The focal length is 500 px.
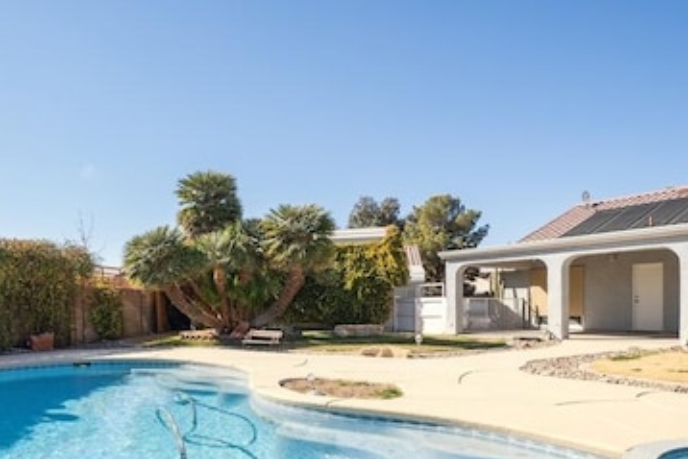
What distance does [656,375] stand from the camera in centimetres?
1133

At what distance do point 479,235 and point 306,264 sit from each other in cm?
3726

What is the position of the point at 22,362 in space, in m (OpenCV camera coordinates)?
(-9.11, 3.71, 12.48)

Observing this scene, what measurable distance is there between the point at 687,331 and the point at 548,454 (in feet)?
39.6

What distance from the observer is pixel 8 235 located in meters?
16.0

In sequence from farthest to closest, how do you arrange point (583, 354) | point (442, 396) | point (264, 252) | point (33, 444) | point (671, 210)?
point (671, 210)
point (264, 252)
point (583, 354)
point (442, 396)
point (33, 444)

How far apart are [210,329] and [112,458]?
13.2m

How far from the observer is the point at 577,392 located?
382 inches

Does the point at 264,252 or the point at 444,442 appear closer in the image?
the point at 444,442

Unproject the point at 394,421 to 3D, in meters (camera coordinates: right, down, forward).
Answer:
(0.75, 3.02, 7.88)

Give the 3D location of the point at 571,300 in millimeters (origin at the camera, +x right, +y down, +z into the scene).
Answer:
(9877, 3399, 25038)

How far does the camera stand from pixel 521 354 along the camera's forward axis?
50.0 feet

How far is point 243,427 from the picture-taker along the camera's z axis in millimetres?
8247

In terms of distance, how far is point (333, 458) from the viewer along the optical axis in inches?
269

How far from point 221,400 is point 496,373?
6145 millimetres

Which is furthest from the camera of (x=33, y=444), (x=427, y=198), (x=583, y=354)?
(x=427, y=198)

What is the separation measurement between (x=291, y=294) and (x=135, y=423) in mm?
10901

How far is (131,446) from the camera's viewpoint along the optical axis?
270 inches

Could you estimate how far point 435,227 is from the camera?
162 ft

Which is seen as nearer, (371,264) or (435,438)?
(435,438)

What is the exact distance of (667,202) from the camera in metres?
22.7

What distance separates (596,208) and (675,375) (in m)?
14.5

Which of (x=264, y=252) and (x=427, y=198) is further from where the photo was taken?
(x=427, y=198)
